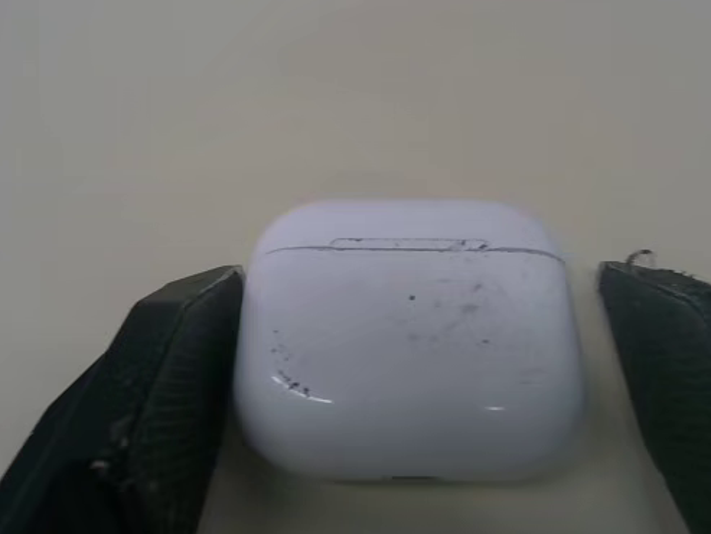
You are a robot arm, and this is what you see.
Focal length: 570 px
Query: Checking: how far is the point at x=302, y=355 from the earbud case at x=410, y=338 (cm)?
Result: Around 1.5 cm, point to point.
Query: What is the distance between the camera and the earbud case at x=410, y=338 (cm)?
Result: It's about 7.9 cm away.
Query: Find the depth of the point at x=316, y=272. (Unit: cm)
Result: About 8.5 cm from the camera.
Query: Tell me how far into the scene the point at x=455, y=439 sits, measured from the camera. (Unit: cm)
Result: Roughly 7.5 cm.
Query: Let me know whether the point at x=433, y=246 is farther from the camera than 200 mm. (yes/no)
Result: No
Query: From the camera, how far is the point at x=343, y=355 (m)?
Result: 0.079 m.
